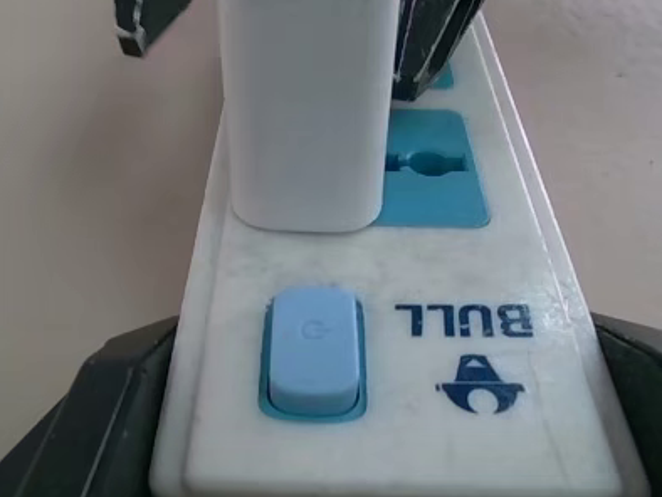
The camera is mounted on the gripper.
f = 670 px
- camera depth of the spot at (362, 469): 3 in
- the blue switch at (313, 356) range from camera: 3 in
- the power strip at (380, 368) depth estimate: 3 in
